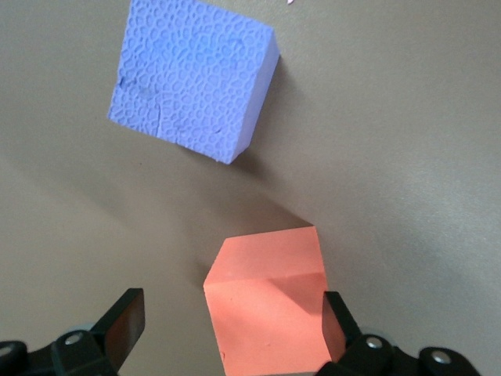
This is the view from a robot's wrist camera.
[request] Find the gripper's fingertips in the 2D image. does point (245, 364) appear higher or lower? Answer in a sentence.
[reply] Point (245, 364) is lower in the 2D image.
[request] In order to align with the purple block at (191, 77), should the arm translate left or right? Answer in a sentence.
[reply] The side of the gripper that the purple block at (191, 77) is on is the left.
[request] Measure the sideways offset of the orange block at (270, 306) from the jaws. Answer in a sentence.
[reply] Laterally, the orange block at (270, 306) lies away from the gripper tips by 1.9 cm right.
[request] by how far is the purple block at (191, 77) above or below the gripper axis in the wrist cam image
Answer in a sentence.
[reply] The vertical component of the purple block at (191, 77)'s offset from the gripper axis, in the wrist image, is 11.3 cm up.
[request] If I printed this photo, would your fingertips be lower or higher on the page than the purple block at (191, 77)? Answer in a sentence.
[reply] In the photo, the fingertips appear lower than the purple block at (191, 77).
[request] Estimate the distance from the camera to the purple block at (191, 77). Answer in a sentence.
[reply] Relative to the camera, the purple block at (191, 77) sits at a depth of 12.8 cm.
